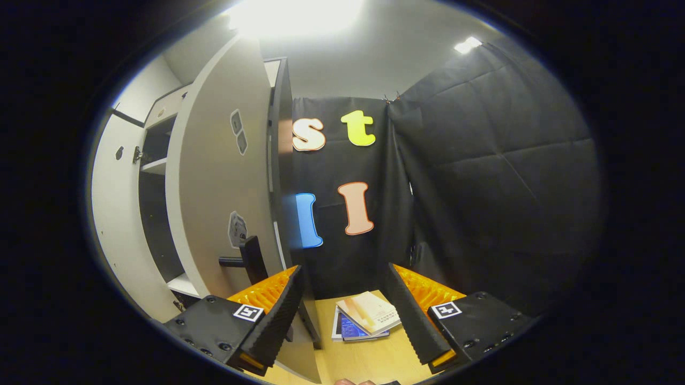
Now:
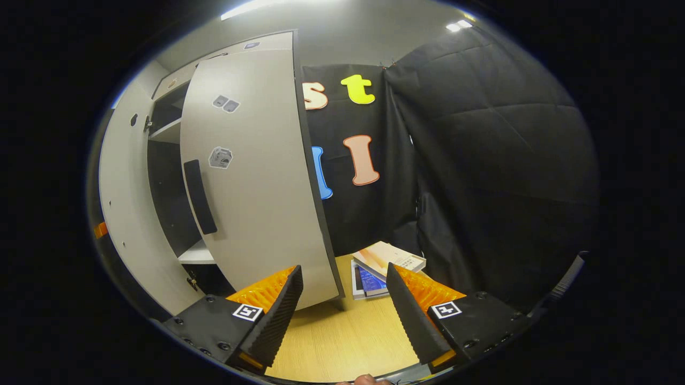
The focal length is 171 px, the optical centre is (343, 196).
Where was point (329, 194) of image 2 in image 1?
[319, 242]
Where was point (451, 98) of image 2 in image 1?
[456, 142]
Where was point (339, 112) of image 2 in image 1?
[336, 154]
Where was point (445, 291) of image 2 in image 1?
on the gripper
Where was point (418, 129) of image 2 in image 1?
[418, 177]
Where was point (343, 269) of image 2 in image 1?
[325, 312]
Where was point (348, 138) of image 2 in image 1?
[343, 185]
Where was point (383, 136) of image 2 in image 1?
[381, 183]
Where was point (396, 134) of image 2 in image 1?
[395, 182]
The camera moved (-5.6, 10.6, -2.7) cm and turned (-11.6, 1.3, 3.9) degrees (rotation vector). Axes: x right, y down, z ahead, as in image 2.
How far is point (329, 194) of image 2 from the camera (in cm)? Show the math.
In image 1: (319, 242)
Lens distortion: too large to triangulate
Estimated depth ≈ 83.3 cm
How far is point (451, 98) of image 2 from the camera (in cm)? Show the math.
In image 1: (456, 142)
Lens distortion: too large to triangulate
Estimated depth ≈ 50.1 cm
